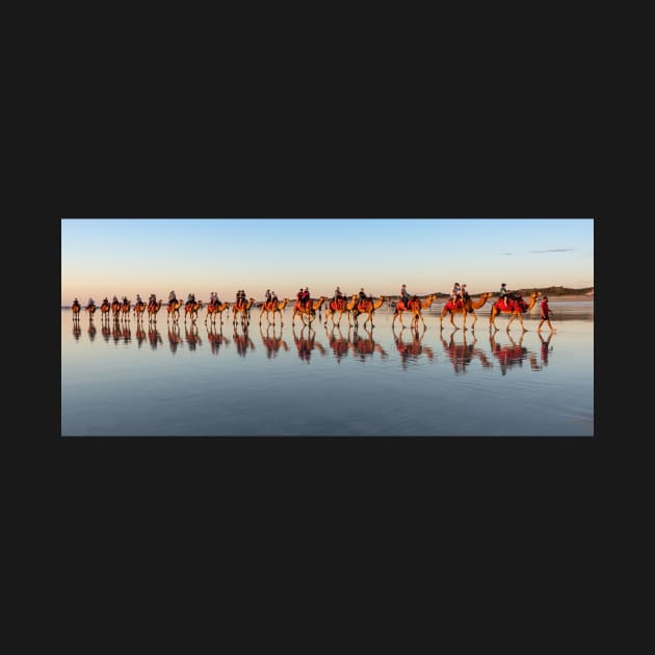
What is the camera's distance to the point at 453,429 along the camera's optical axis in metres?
7.02

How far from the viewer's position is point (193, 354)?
15.6 meters

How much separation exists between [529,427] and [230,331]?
71.1 feet

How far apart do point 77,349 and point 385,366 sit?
11825 millimetres

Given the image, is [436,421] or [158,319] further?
[158,319]

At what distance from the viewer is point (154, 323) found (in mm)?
36562

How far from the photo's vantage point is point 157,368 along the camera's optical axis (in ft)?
40.8

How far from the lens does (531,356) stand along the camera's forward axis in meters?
13.5

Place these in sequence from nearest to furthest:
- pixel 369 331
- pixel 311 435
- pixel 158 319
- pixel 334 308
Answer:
1. pixel 311 435
2. pixel 369 331
3. pixel 334 308
4. pixel 158 319

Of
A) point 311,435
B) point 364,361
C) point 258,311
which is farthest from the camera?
point 258,311

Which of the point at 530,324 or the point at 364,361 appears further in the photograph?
the point at 530,324

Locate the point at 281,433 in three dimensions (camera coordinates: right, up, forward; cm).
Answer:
(-66, -151, 690)

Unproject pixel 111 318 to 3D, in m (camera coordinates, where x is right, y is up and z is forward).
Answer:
(-20.45, 0.84, 45.62)

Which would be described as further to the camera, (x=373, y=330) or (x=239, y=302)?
(x=239, y=302)

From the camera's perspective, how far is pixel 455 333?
21.6 metres

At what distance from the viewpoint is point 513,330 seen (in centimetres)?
2247

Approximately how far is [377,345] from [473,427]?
10358 millimetres

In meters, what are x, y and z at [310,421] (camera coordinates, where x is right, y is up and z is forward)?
(-0.26, -1.44, 7.39)

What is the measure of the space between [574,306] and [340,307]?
29068mm

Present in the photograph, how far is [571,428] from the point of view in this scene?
7113mm

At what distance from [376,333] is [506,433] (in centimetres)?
1657

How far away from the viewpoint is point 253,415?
7.71 metres

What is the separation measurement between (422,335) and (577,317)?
1445cm
